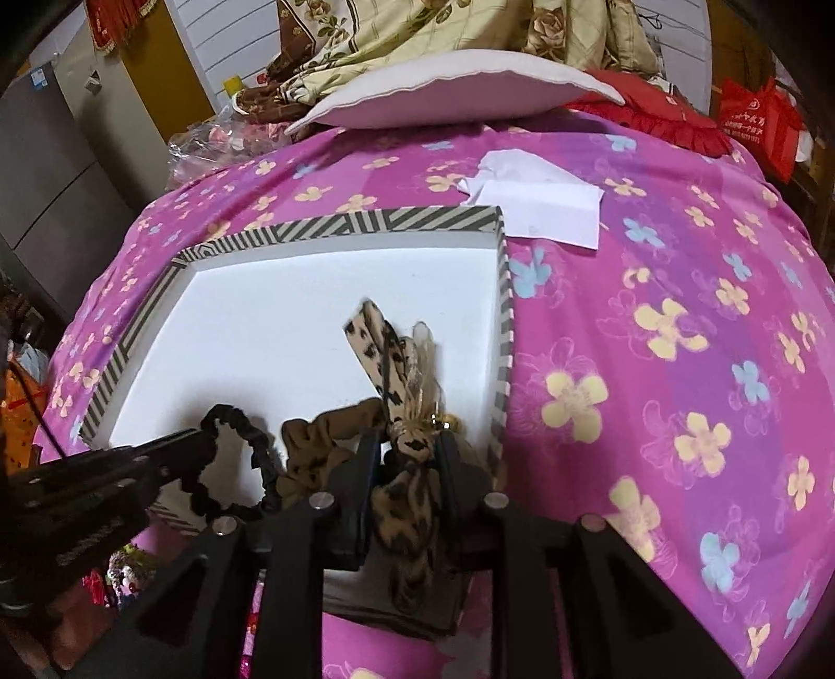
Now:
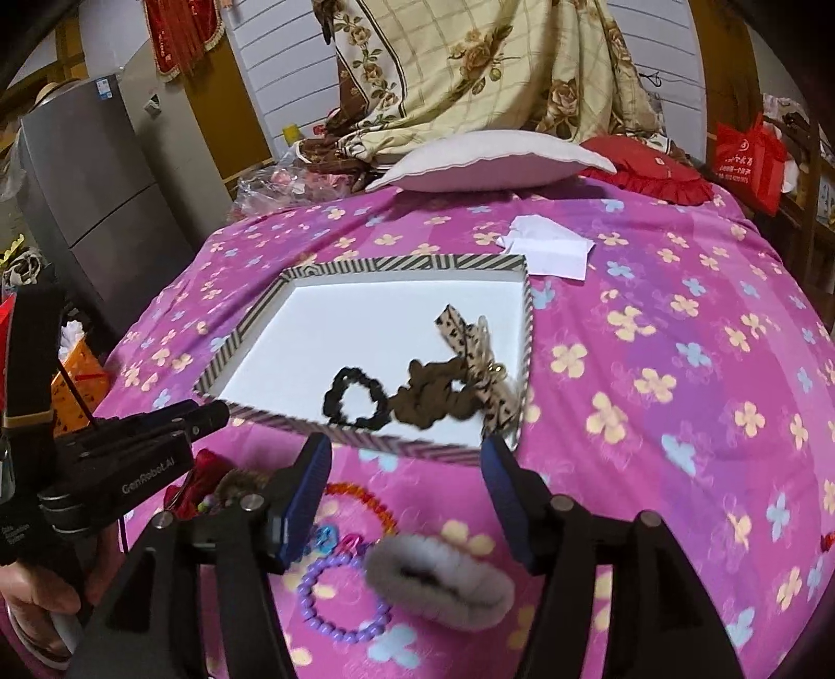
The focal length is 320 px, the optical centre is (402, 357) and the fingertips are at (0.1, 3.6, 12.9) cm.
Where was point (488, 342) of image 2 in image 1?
[432, 368]
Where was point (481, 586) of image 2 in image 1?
out of view
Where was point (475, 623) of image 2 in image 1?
out of view
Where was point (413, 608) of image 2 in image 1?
out of view
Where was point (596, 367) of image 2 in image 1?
[620, 414]
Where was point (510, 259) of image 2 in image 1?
[475, 214]
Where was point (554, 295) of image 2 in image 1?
[550, 275]
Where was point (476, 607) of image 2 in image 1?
out of view
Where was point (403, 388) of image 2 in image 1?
[282, 465]
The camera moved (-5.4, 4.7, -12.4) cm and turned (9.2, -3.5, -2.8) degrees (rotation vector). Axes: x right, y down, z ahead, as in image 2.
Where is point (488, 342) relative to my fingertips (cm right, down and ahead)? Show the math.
In image 1: (432, 368)
Lens distortion: small
Without the rotation = (432, 368) rotated by (-9.2, 3.5, 2.8) degrees = (451, 422)
Parallax in y = 422 - 342 = 80 px
Pixels from centre = 422 - 357 = 65 px
Depth = (focal length * move down - pixels from centre * move ahead) / parallax = (320 * 4.7 - 65 * (-12.4)) / 80 = (1504 - (-806)) / 80 = 2310 / 80 = 28.9 cm
Right of the camera = (x - centre x) * depth / focal length = (488 - 402) * 28.9 / 320 = 7.8 cm
Down from the camera = (y - centre y) * depth / focal length = (342 - 357) * 28.9 / 320 = -1.4 cm
Offset = (right, down, depth) - fingertips = (7.8, -1.4, 28.9) - (0.1, 3.6, 12.9) = (7.7, -5.0, 16.0) cm
Between the fingers? no
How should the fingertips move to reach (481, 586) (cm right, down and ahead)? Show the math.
In image 1: out of view, so can't triangulate
Depth ~ 12.9 cm
Right of the camera ~ 4.0 cm
Down from the camera ~ 11.7 cm
Offset = (right, down, depth) - fingertips = (4.0, 11.7, 12.9) - (0.1, 3.6, 12.9) = (3.9, 8.1, 0.0) cm
Between the fingers? no
